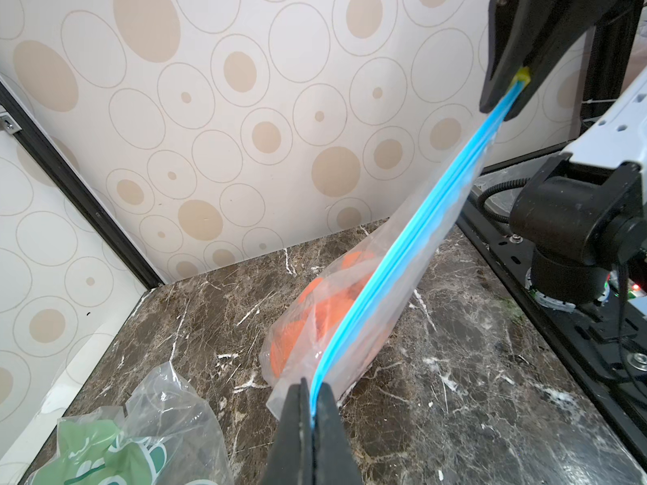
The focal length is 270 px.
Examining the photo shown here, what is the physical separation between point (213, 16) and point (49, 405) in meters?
0.687

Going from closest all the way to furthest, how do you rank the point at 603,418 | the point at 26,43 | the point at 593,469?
the point at 593,469 < the point at 603,418 < the point at 26,43

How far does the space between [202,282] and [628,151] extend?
65.3 cm

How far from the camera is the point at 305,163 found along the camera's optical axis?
1.860 feet

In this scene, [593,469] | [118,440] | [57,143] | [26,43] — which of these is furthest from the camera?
[57,143]

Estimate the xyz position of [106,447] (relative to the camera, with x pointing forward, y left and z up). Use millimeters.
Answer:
(301, 251, -223)

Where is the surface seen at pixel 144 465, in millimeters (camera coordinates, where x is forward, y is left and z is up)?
(303, 207, -241)

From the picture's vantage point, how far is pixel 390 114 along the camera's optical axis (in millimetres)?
523

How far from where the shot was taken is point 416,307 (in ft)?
1.255

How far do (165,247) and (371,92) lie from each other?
1.911 feet

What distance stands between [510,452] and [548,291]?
6.33 inches

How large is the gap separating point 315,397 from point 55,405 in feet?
2.114

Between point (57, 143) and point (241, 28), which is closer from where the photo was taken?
point (241, 28)

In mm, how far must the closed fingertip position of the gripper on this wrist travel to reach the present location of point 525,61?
201

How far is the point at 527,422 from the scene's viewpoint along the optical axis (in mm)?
257

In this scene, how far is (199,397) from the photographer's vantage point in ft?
1.128

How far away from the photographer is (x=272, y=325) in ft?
1.408

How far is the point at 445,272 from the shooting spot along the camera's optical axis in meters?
0.413

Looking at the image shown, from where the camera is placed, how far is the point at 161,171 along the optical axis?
22.16 inches

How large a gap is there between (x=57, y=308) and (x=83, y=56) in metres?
0.440

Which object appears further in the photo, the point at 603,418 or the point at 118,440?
the point at 118,440

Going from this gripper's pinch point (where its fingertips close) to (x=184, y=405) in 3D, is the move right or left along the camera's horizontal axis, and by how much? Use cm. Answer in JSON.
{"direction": "left", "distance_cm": 16.9}

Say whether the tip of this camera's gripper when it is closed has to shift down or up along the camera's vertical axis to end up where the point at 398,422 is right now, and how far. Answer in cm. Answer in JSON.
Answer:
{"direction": "down", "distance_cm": 12.4}

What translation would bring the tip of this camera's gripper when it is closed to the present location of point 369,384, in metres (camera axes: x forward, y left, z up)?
(0.227, -0.058, -0.105)

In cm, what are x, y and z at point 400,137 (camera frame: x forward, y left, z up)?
(54.7, -15.2, 19.5)

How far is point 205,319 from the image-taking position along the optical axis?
19.71 inches

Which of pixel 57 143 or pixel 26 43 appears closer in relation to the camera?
pixel 26 43
